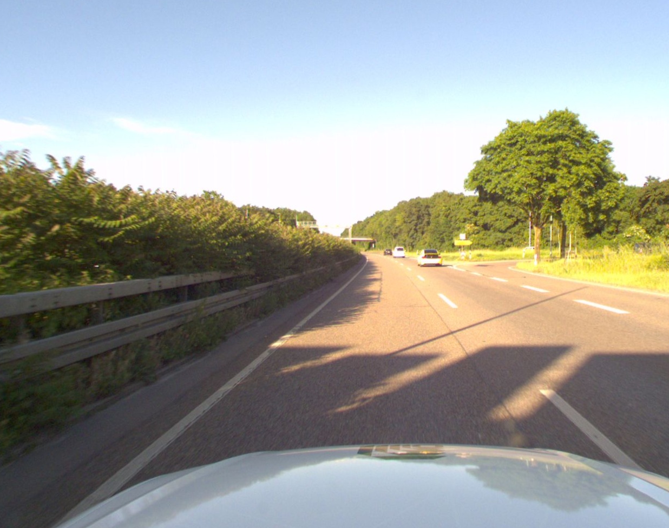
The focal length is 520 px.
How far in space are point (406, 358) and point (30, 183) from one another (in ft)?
17.6

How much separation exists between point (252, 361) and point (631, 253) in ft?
88.0

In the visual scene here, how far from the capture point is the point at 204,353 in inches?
331

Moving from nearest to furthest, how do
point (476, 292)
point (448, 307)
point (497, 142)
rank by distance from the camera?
point (448, 307), point (476, 292), point (497, 142)

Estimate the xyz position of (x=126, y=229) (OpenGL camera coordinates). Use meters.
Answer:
(-2.74, 0.47, -7.42)

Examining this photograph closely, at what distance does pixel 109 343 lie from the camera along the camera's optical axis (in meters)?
6.21

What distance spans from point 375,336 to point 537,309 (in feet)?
17.5

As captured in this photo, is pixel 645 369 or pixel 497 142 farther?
pixel 497 142

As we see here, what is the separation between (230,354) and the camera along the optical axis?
8.26 metres

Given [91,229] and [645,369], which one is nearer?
[645,369]

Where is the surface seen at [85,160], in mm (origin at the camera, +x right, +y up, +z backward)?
(-3194, 1335, -7228)

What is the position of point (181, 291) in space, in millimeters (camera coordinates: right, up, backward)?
(-2536, -447, -9315)

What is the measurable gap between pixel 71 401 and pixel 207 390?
1.61 metres

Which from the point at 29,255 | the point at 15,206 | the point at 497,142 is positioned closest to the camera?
the point at 29,255

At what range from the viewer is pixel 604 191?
40.3m

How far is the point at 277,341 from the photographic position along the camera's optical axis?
9134 millimetres

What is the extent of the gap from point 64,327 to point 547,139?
39867 mm

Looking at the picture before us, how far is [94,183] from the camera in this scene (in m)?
7.55

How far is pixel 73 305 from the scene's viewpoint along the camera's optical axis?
591 centimetres

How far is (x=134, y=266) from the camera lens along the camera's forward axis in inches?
311

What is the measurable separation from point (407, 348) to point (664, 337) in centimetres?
439

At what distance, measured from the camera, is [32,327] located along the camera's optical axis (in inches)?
228

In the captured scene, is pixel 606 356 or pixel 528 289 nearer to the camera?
pixel 606 356
